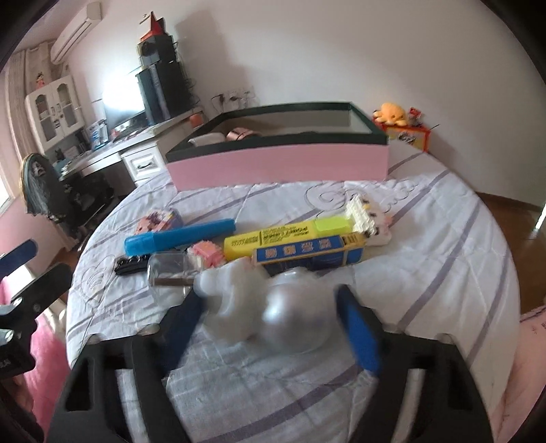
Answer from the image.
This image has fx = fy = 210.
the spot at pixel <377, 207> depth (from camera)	149 millimeters
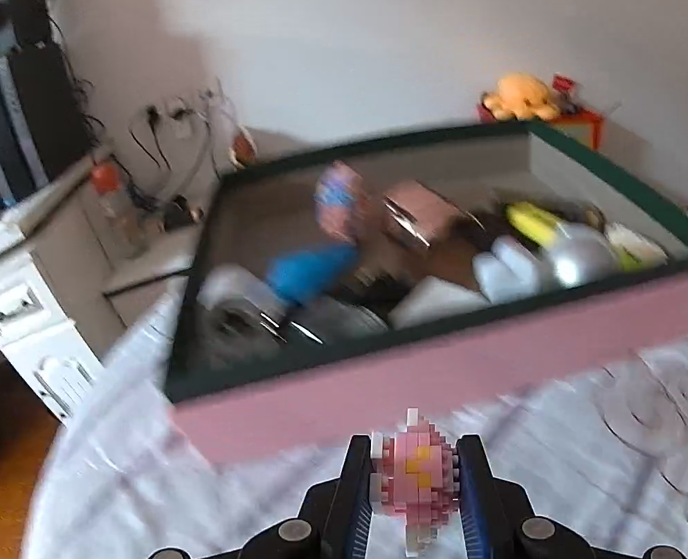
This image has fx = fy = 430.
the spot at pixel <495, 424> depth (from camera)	170 millimeters
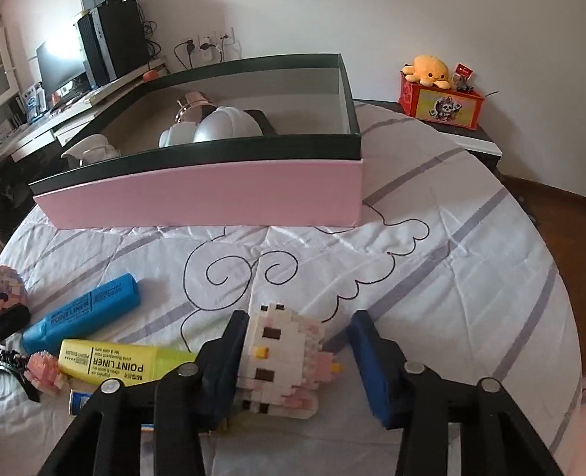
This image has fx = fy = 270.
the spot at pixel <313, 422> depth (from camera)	87 millimeters
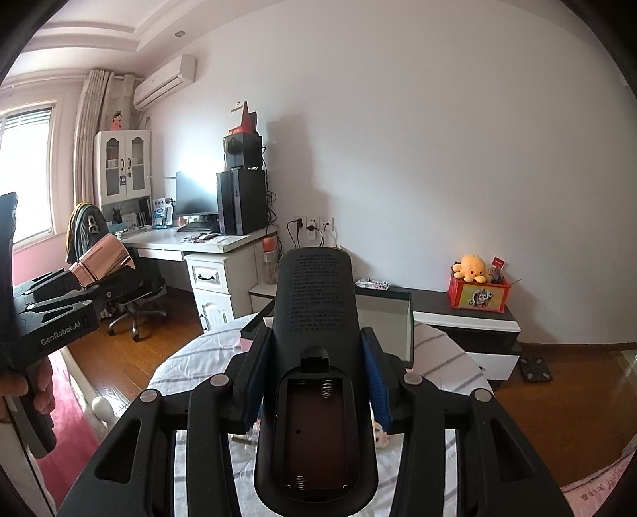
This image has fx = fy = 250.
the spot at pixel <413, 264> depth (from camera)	1332 millimeters
